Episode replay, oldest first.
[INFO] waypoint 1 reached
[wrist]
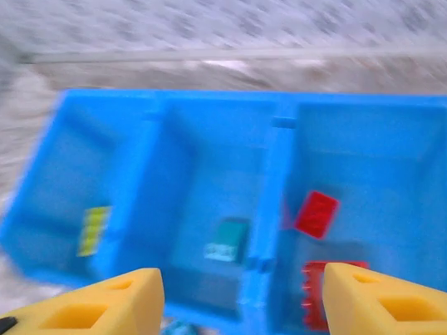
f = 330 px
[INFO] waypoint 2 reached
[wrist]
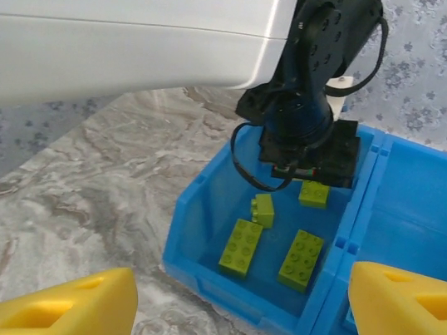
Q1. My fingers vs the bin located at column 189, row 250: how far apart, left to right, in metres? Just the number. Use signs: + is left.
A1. 0.052

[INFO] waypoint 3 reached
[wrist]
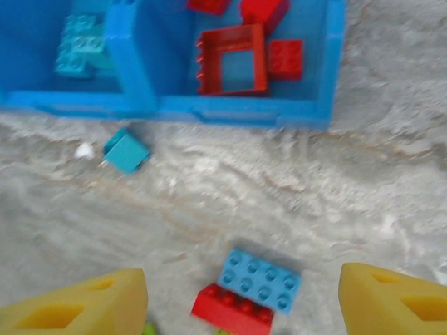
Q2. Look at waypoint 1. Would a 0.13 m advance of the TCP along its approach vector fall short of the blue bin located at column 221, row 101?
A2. Yes.

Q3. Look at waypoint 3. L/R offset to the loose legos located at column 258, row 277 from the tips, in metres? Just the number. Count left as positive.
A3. -0.015

